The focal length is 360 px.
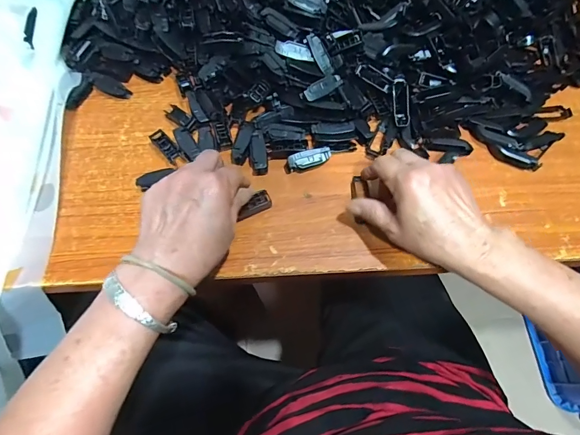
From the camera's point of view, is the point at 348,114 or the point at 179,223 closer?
the point at 179,223

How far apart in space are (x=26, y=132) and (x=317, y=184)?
35.3cm

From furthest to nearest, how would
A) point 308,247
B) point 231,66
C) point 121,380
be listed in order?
point 231,66 → point 308,247 → point 121,380

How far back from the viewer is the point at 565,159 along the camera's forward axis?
1.326 ft

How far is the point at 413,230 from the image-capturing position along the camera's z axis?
0.998ft

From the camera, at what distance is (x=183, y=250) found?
28.2cm

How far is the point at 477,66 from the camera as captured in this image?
1.326 feet

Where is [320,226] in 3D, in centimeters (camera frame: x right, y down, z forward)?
(3.2, 0.9, 38.2)

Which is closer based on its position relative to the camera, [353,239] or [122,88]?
[353,239]

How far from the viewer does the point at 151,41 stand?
43.5 cm

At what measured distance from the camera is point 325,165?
41.2 cm

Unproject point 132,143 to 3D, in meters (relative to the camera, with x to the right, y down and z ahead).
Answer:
(-0.181, -0.086, 0.432)

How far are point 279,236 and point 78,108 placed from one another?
0.963ft

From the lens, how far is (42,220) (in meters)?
0.40

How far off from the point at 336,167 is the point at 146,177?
0.679 feet

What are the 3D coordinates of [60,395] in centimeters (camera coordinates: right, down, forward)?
(-14.8, 11.5, 24.4)

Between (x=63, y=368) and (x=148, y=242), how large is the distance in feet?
0.32

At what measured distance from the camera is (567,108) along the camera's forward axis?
0.42 metres

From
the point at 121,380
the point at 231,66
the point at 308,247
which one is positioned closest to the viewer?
the point at 121,380

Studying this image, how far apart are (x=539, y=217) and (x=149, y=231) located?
388 mm

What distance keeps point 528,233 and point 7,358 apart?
57.9 cm

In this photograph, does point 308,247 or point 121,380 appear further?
point 308,247

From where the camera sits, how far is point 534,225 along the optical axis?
1.230 ft
